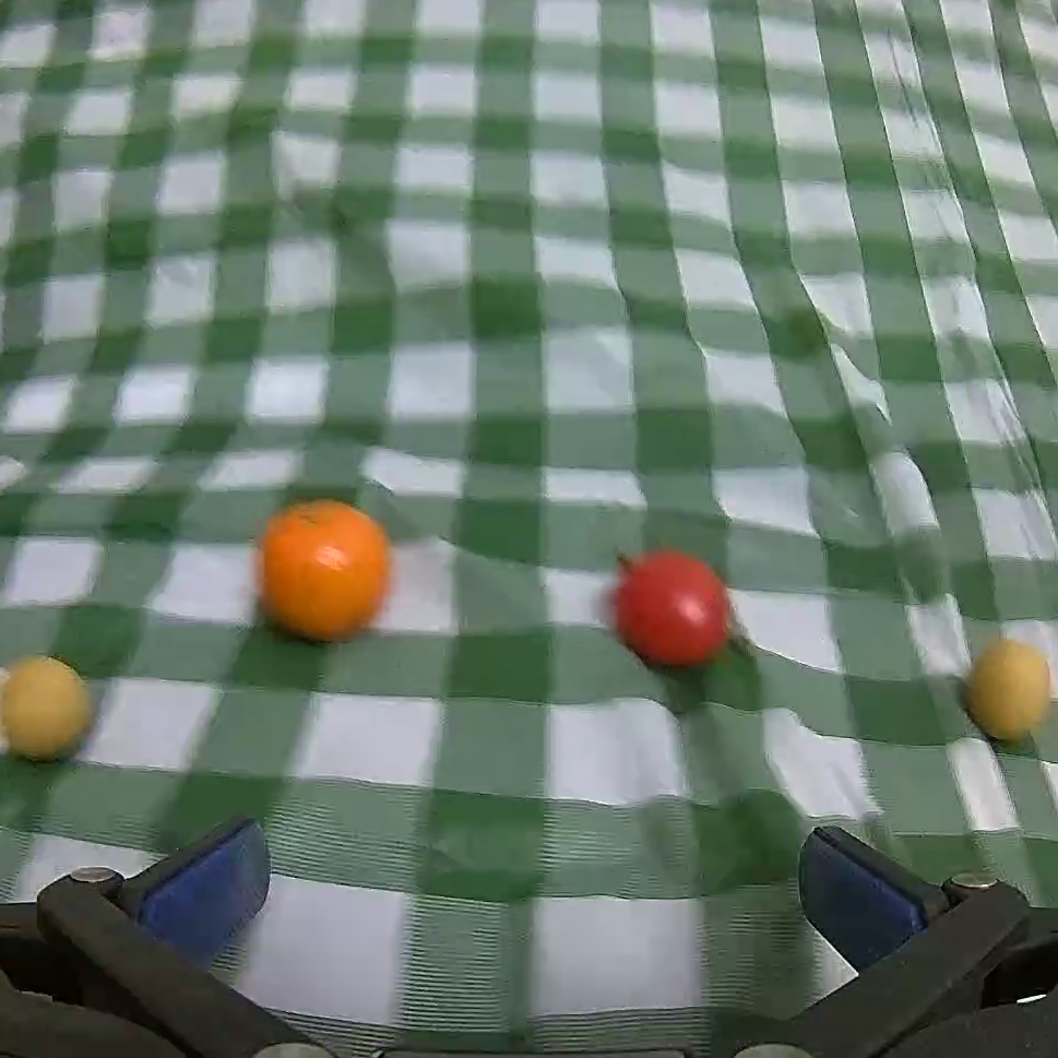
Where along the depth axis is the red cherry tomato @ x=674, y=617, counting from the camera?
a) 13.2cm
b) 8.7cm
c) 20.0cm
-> c
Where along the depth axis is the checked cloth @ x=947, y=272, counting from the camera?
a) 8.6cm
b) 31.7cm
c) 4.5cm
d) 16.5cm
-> b
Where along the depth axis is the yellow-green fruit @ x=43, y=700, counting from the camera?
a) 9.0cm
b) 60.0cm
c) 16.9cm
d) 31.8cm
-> c
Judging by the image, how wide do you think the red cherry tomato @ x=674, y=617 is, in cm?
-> 2.9cm
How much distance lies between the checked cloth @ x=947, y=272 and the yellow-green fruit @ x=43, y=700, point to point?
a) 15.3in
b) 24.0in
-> a
